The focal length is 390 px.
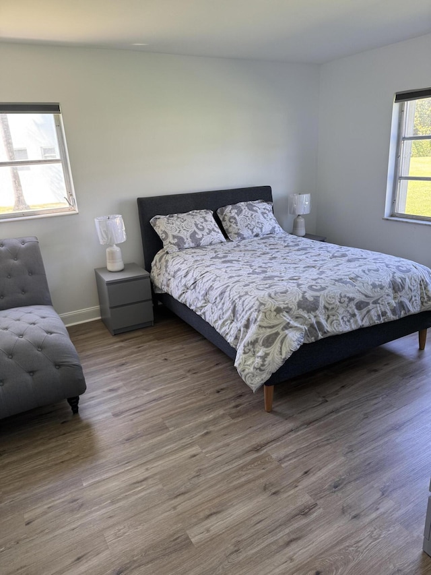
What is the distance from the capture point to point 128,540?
64.2 inches

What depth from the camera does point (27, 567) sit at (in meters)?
1.54

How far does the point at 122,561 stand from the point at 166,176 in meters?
3.28

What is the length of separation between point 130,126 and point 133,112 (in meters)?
0.13

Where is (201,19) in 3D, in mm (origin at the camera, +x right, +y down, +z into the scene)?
(-103, -1901, 2797)

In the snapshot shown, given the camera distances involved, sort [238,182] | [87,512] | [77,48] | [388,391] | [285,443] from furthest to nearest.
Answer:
[238,182] → [77,48] → [388,391] → [285,443] → [87,512]

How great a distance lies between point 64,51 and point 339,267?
9.32 feet

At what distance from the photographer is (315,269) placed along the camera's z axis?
9.27 ft

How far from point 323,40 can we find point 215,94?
112 cm

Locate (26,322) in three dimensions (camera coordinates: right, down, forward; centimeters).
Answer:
(-123, 23, 256)

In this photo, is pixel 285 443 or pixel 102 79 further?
pixel 102 79

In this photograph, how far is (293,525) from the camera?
166 cm

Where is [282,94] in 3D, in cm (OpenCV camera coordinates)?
(75, -218, 444)

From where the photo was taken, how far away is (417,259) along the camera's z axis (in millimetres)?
3988

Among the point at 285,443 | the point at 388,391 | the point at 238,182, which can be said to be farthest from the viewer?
the point at 238,182

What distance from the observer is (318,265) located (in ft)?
9.55

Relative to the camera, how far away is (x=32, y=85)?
3.23 meters

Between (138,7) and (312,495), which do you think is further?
(138,7)

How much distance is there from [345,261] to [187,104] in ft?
7.43

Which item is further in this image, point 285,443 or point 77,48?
point 77,48

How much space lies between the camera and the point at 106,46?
11.0 feet

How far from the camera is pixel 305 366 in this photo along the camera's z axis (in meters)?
2.42

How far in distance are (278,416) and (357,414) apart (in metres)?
0.46
